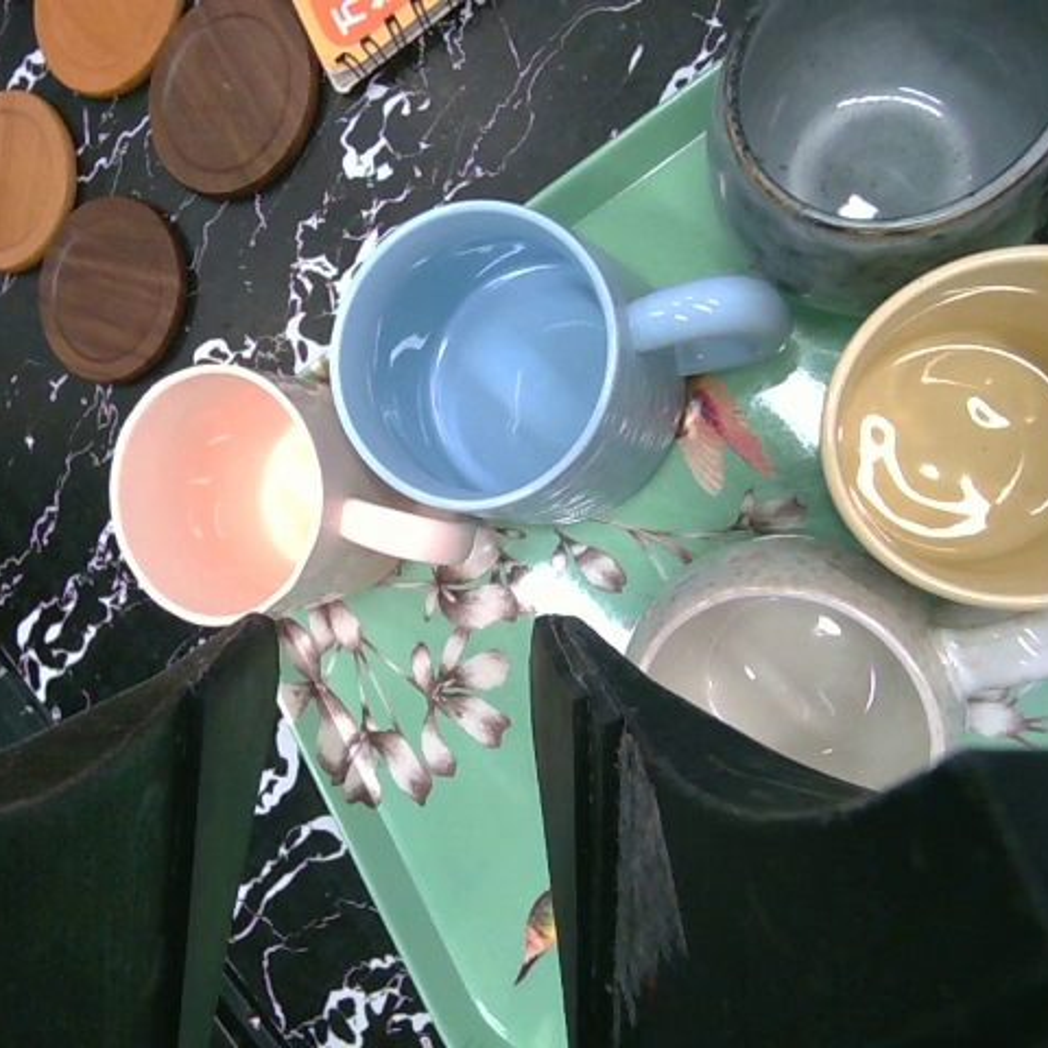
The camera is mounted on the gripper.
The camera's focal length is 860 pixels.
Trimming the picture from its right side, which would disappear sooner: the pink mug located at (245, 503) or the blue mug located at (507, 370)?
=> The blue mug
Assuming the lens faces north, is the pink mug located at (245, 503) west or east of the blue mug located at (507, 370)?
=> West
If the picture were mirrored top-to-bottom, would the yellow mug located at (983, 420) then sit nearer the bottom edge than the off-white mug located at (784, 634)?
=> Yes
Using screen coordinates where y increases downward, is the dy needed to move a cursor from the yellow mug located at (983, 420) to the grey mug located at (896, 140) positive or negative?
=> Negative
